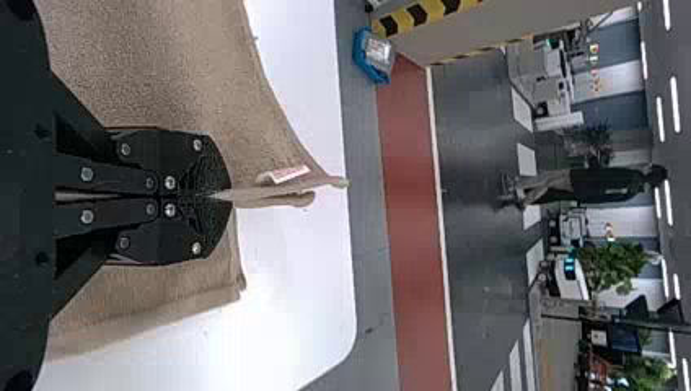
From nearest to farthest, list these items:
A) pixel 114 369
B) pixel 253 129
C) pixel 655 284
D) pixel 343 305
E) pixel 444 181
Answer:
pixel 114 369 < pixel 253 129 < pixel 343 305 < pixel 444 181 < pixel 655 284

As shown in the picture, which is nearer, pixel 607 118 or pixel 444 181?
pixel 444 181

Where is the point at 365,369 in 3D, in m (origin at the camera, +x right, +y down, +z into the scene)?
(0.088, 1.017, 2.047)

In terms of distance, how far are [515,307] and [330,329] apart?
17.505 ft

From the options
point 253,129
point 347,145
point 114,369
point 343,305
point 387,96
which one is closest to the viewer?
point 114,369

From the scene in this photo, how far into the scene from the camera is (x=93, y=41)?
0.784 feet

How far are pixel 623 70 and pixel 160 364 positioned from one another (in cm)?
1430.6

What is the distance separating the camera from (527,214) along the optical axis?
624.5cm

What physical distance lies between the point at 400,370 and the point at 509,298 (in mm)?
3028

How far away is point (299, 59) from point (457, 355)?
330.8 cm

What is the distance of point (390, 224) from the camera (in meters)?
2.326

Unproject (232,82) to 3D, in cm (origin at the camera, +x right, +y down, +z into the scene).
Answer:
(-11.2, -10.5, 33.2)

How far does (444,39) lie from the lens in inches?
91.22

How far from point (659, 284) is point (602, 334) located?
7.112ft

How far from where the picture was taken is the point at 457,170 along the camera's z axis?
3.471 meters

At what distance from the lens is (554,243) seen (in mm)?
8280

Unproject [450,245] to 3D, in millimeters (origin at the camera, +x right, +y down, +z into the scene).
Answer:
(905, 464, 3208)

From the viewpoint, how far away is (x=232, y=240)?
31.7cm

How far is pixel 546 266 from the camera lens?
681.4 centimetres

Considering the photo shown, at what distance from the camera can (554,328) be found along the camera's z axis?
7.208m

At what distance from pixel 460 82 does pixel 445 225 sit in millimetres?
1648

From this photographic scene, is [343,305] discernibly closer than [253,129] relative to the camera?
No

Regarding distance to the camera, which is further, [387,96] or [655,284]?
[655,284]
